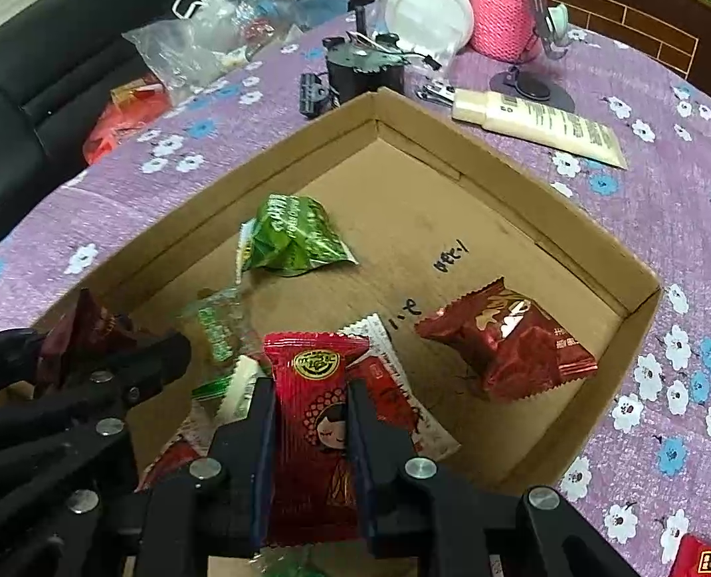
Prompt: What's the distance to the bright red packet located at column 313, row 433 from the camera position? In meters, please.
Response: 0.106 meters

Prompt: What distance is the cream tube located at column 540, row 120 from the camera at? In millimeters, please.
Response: 258 millimeters

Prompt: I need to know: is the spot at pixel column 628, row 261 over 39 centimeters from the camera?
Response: No

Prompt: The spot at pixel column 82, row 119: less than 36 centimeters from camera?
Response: No

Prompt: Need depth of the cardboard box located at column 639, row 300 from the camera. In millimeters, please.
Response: 168 millimeters

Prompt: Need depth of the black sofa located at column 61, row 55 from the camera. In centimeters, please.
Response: 70.9 centimeters

